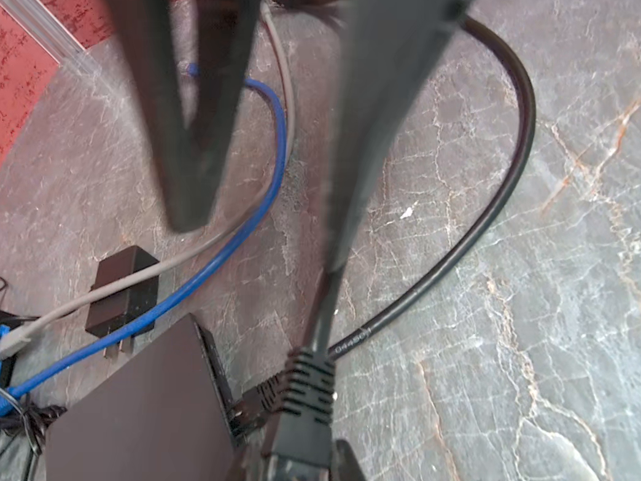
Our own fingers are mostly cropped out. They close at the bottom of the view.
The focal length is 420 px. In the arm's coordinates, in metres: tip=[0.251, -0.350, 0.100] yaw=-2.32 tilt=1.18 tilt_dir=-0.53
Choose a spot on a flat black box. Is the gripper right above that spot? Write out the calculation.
Flat black box: pixel (137, 469)
Where the gripper would land: (291, 468)
Gap right in the picture ≈ -0.114 m
Gap up in the picture ≈ 0.018 m
Picture right, in the arm's axes = (cos(yaw), sin(yaw)) = (cos(-2.32), sin(-2.32)) = (-0.681, -0.732)
Picture up, in the arm's axes = (-sin(yaw), cos(yaw)) = (0.732, -0.681)
Move = gap right × picture right + gap up × picture up = -0.114 × (-0.681, -0.732) + 0.018 × (0.732, -0.681) = (0.091, 0.071) m
Goal = tip + move = (0.251, -0.350) + (0.091, 0.071) = (0.342, -0.279) m
Length of the move = √(0.091² + 0.071²) = 0.115 m
Lined up (within 0.02 m)? 0.115 ≥ 0.02, so no
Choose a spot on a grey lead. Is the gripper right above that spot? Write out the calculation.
Grey lead: pixel (67, 310)
Where the gripper would land: (291, 468)
Gap right in the picture ≈ -0.215 m
Gap up in the picture ≈ 0.122 m
Picture right, in the arm's axes = (cos(yaw), sin(yaw)) = (cos(-2.32), sin(-2.32)) = (-0.681, -0.732)
Picture up, in the arm's axes = (-sin(yaw), cos(yaw)) = (0.732, -0.681)
Move = gap right × picture right + gap up × picture up = -0.215 × (-0.681, -0.732) + 0.122 × (0.732, -0.681) = (0.236, 0.074) m
Goal = tip + move = (0.251, -0.350) + (0.236, 0.074) = (0.487, -0.276) m
Length of the move = √(0.236² + 0.074²) = 0.247 m
Lined up (within 0.02 m)? 0.247 ≥ 0.02, so no
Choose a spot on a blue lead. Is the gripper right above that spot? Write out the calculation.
Blue lead: pixel (280, 143)
Where the gripper would land: (291, 468)
Gap right in the picture ≈ -0.050 m
Gap up in the picture ≈ 0.209 m
Picture right, in the arm's axes = (cos(yaw), sin(yaw)) = (cos(-2.32), sin(-2.32)) = (-0.681, -0.732)
Picture up, in the arm's axes = (-sin(yaw), cos(yaw)) = (0.732, -0.681)
Move = gap right × picture right + gap up × picture up = -0.050 × (-0.681, -0.732) + 0.209 × (0.732, -0.681) = (0.187, -0.106) m
Goal = tip + move = (0.251, -0.350) + (0.187, -0.106) = (0.438, -0.456) m
Length of the move = √(0.187² + (-0.106)²) = 0.215 m
Lined up (within 0.02 m)? 0.215 ≥ 0.02, so no
